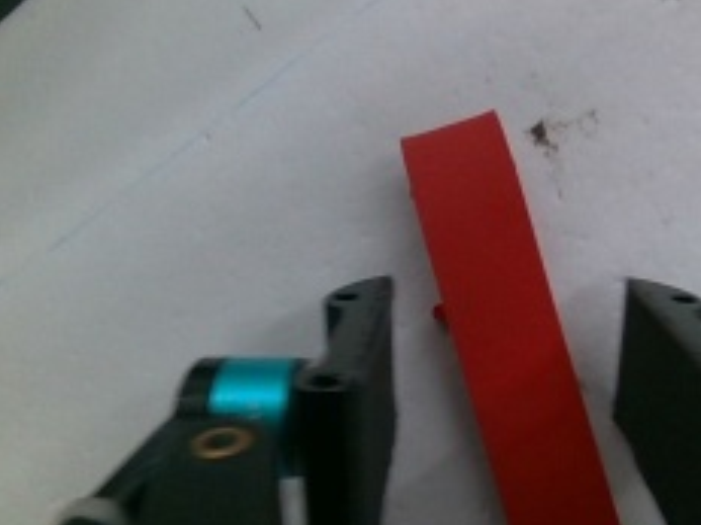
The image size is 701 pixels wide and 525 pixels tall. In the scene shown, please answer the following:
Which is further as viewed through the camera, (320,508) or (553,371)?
(553,371)

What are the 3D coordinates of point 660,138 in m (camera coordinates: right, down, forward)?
(0.055, -0.022, 0.111)

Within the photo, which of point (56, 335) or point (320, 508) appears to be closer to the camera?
point (320, 508)

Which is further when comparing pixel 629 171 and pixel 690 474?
pixel 629 171

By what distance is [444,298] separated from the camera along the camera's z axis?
3.87 inches

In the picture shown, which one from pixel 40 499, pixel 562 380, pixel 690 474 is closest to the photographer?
pixel 690 474

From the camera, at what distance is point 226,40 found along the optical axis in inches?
5.01

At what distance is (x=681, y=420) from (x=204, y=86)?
98 mm

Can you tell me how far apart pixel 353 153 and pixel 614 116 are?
0.047 metres

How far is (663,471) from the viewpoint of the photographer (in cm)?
7.6

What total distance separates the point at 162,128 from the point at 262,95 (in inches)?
0.74

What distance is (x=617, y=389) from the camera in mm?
99

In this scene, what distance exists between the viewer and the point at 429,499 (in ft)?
0.343

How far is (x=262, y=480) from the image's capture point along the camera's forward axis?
0.062 meters

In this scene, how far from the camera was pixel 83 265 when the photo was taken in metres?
0.122

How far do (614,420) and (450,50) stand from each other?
0.234ft

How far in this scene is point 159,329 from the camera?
11.8cm

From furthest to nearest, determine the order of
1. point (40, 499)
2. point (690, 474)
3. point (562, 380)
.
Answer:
point (40, 499), point (562, 380), point (690, 474)

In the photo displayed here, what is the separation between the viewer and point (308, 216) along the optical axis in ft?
0.386

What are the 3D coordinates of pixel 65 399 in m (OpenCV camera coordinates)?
(-0.047, 0.023, 0.117)

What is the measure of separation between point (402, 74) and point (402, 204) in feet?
0.080

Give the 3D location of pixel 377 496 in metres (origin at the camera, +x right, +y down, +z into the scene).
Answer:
(0.003, 0.029, 0.081)

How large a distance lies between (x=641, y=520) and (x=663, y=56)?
0.081 meters
